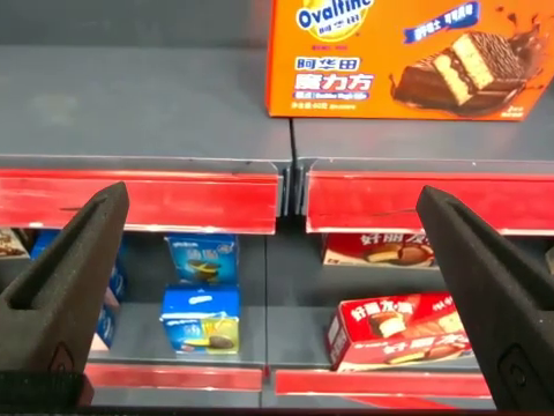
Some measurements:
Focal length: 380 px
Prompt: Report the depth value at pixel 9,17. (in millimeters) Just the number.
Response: 329

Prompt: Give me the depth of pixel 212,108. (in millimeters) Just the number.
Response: 262

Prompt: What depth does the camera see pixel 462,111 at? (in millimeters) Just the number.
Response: 262

